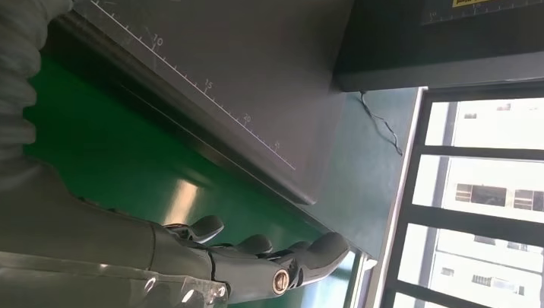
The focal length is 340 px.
> I'm wondering how far pixel (70, 178) is from pixel (300, 298). (in inches) A rough figure will do.
about 15 inches
> What depth would a depth sensor at the camera report for pixel (70, 178) in inches? A rough figure will do.
about 9 inches
> Give the depth of pixel (85, 191) relative to the camera. (in inches) A rough figure will do.
about 10 inches
> How far off is pixel (300, 298) from whoever took this picture in inches? A rough figure will do.
about 20 inches
